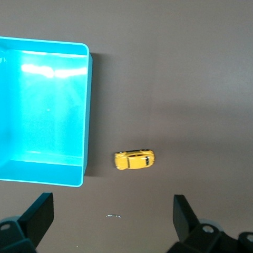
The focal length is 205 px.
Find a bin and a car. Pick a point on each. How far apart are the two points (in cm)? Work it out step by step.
Bin: at (36, 116), depth ≈ 55.0 cm
Car: at (135, 159), depth ≈ 53.7 cm
Offset across the image ≈ 29.0 cm
Depth offset = 55.0 − 53.7 = 1.3 cm
Straight-line distance = √(offset across the image² + depth offset²) = √(29.0² + 1.3²) = 29.0 cm
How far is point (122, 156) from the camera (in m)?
0.543
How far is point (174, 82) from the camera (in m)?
0.530
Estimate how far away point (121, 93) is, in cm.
53.6
